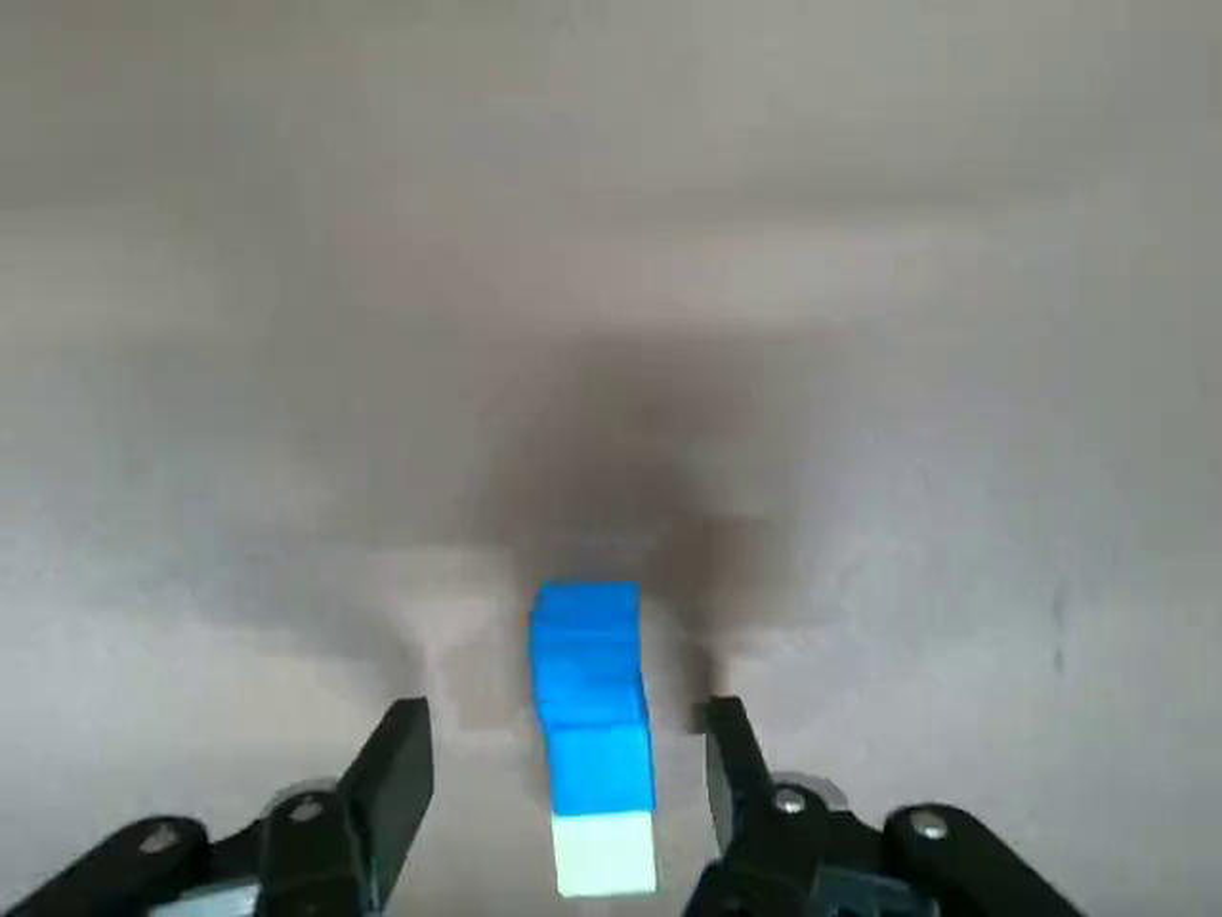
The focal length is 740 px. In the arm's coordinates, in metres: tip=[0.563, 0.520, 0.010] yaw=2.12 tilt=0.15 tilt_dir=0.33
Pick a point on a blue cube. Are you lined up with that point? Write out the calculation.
Blue cube: at (590, 700)
Going straight down, the gripper lands at: (573, 720)
Offset right in the image ≈ 0.006 m
Offset up in the image ≈ 0.021 m
Image right, in the arm's axes = (cos(yaw), sin(yaw)) = (cos(2.12), sin(2.12)) = (-0.522, 0.853)
Image up, in the arm's axes = (-sin(yaw), cos(yaw)) = (-0.853, -0.522)
Move = offset right × image right + offset up × image up = 0.006 × (-0.522, 0.853) + 0.021 × (-0.853, -0.522) = (-0.021, -0.006) m
Target = tip + move = (0.563, 0.520) + (-0.021, -0.006) = (0.542, 0.514) m
Length of the move = √((-0.021)² + (-0.006)²) = 0.022 m
Lined up (within 0.02 m)? 0.022 ≥ 0.02, so no
